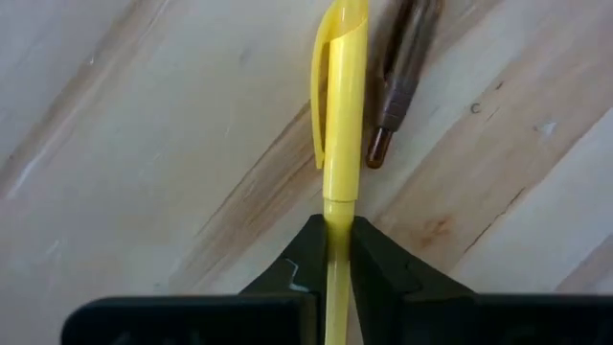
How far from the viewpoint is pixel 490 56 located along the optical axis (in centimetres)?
10.5

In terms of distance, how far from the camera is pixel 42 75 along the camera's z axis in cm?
8.8

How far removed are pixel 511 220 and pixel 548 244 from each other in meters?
0.024

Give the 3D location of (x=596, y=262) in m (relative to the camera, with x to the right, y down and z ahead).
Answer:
(0.127, 0.038, 0.136)

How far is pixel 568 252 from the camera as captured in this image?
0.436 feet

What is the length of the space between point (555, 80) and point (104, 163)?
0.156 meters

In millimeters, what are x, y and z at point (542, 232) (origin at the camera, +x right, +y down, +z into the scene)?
(97, 23, 127)

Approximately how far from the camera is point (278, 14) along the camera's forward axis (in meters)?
0.093

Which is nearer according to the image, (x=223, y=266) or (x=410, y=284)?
(x=410, y=284)

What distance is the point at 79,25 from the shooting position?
0.086 m

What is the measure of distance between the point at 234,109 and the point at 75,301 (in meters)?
0.088

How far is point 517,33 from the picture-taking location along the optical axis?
10.4 cm

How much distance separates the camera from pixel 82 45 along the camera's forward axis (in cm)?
8.8

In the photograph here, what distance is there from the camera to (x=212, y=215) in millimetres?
106

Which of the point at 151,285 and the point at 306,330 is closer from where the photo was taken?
the point at 306,330

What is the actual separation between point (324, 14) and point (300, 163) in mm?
47

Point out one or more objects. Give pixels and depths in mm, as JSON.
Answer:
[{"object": "slim yellow plastic pen", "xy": [340, 115], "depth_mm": 91}, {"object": "brown pen", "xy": [401, 77], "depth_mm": 97}]
